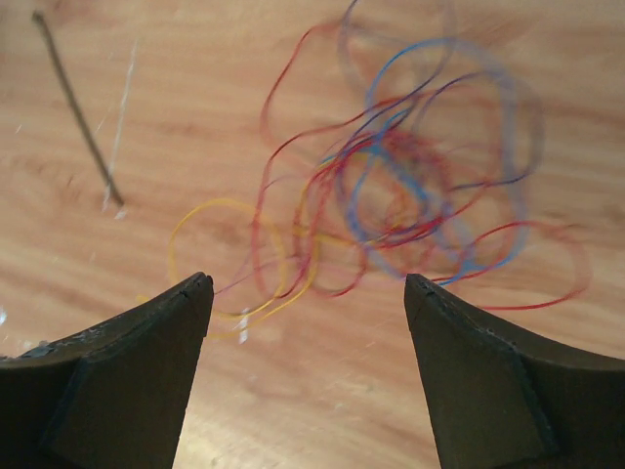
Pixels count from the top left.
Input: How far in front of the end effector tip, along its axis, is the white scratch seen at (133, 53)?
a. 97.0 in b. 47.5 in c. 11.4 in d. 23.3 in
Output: c
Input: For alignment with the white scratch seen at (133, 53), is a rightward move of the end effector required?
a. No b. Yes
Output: a
